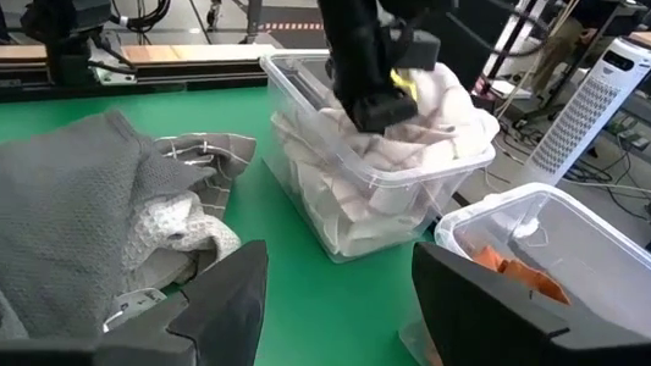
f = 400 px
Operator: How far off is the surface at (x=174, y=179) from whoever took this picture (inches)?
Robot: approximately 12.2in
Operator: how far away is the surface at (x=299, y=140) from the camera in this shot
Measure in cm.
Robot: approximately 46.3cm
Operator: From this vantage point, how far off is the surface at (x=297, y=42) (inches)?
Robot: approximately 126.9in
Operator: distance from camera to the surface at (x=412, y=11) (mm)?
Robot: approximately 364mm
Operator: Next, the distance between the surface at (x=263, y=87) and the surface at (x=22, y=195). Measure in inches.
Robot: approximately 20.3in
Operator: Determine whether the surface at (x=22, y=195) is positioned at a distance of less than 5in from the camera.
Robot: no
